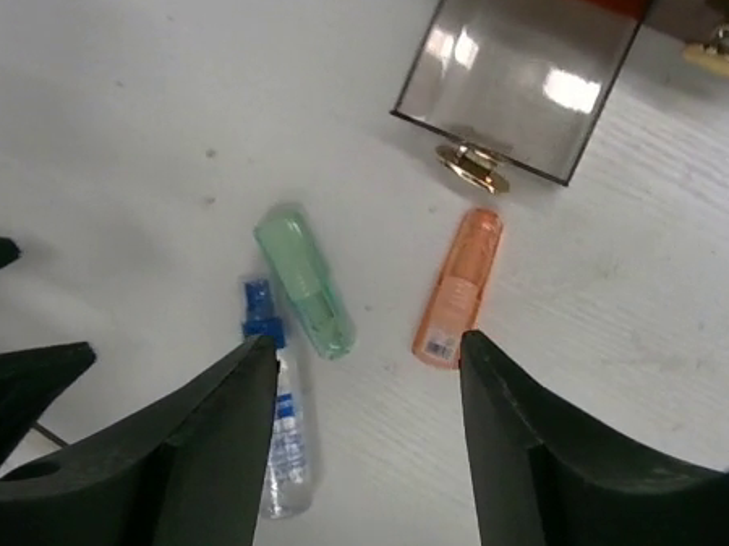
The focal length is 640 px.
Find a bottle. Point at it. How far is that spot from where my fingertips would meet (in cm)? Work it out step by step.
Where the fingertips would meet: at (367, 345), depth ~ 14.9 cm
Bottle: at (454, 305), depth ~ 32.5 cm
Ahead = object depth - fingertip depth = 32.5 - 14.9 = 17.6 cm
Right of the fingertips ~ 3.8 cm
Down from the fingertips ~ 0.2 cm
Distance = sqrt(ahead**2 + right**2 + down**2) = sqrt(17.6**2 + 3.8**2 + 0.2**2) = 18.0 cm
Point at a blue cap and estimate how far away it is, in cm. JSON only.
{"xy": [263, 297], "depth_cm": 34.1}
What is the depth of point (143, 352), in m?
0.38
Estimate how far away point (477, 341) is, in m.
0.14
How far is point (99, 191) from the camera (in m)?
0.38
